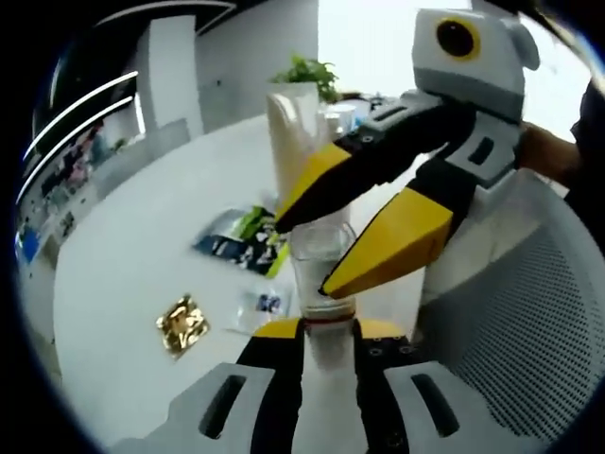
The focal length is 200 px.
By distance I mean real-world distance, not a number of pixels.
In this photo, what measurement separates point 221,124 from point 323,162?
3.34 metres

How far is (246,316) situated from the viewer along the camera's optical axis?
0.595 feet

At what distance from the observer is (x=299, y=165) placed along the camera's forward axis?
0.11 metres

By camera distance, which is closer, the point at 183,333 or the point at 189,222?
the point at 183,333

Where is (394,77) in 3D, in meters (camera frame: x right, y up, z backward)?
(0.749, 1.609, -1.512)

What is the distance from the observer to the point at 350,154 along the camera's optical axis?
86 millimetres

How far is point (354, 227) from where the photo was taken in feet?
0.92

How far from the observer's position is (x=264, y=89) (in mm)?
2029

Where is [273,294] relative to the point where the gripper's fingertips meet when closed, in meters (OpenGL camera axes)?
(-0.049, -0.015, -0.077)

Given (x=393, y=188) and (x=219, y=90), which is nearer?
(x=393, y=188)

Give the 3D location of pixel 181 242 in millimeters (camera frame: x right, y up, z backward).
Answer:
(-227, -16, -265)

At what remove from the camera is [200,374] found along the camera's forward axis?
129 millimetres

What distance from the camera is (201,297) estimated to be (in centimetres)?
19.5

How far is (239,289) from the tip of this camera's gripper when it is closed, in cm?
12.3

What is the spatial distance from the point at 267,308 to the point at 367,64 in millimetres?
2330

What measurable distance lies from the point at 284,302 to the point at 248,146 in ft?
1.97

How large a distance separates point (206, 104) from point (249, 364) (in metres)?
3.53

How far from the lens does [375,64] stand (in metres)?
1.49

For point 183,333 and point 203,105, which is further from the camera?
point 203,105

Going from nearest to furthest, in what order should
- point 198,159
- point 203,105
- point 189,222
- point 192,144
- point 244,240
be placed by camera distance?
point 244,240 < point 189,222 < point 198,159 < point 192,144 < point 203,105

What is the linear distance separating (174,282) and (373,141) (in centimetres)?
27.5

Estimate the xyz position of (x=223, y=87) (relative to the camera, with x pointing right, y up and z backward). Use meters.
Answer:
(-1.430, 2.105, -2.078)

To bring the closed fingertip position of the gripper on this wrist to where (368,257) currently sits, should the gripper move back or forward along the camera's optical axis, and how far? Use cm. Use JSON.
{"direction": "back", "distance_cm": 6.3}

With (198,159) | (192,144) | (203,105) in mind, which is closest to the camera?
(198,159)

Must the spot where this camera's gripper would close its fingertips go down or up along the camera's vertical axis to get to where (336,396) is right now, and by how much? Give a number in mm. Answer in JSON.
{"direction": "down", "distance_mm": 84}

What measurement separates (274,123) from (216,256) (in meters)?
0.21

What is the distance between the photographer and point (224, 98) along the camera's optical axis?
7.229 feet
